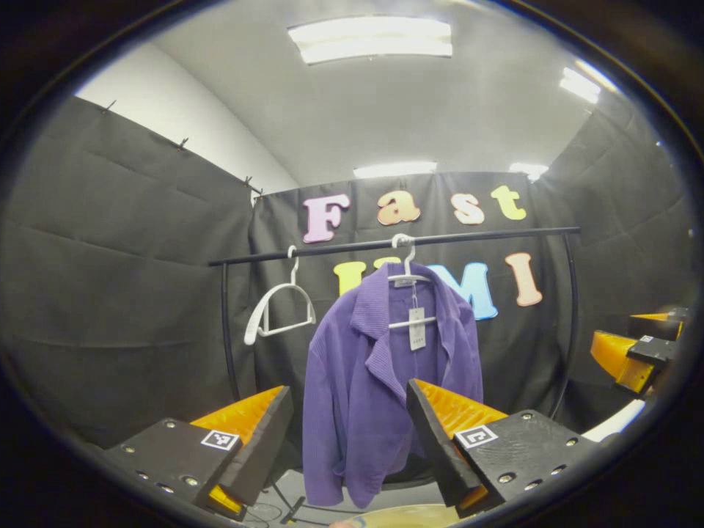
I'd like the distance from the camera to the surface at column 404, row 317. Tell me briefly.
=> The surface at column 404, row 317 sits 46.9 cm from the camera.
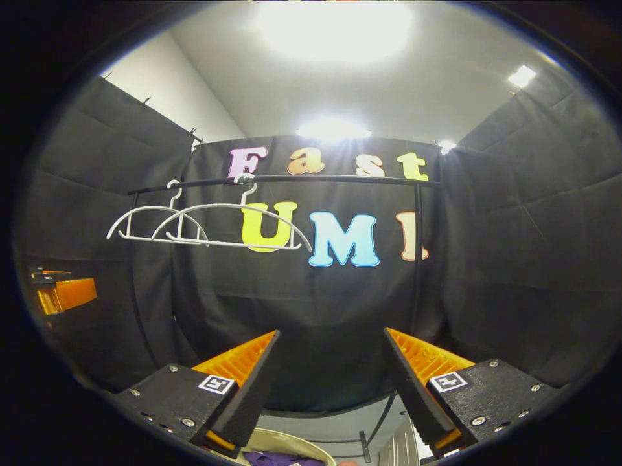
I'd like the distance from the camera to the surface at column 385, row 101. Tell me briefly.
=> The surface at column 385, row 101 sits 189.6 cm from the camera.
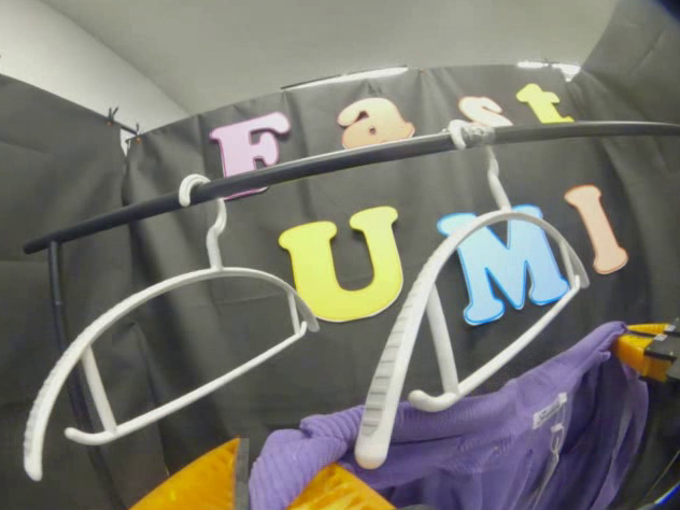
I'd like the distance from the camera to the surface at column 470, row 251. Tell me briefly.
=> The surface at column 470, row 251 sits 84.4 cm from the camera.
